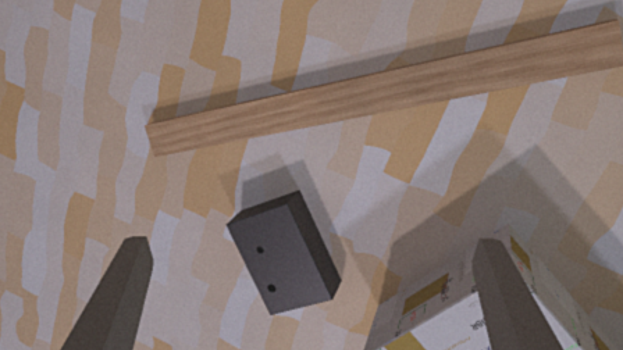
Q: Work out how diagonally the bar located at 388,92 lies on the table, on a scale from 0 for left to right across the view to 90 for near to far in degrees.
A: 15 degrees
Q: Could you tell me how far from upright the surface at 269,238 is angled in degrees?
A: 90 degrees
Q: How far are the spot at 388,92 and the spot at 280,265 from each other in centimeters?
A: 12.0 centimetres
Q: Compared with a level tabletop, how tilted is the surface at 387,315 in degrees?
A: 90 degrees
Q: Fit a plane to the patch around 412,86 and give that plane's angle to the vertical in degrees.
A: 90 degrees
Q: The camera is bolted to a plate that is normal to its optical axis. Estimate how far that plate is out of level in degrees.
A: 26 degrees
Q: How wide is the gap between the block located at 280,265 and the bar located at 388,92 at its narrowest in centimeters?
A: 3.8 centimetres
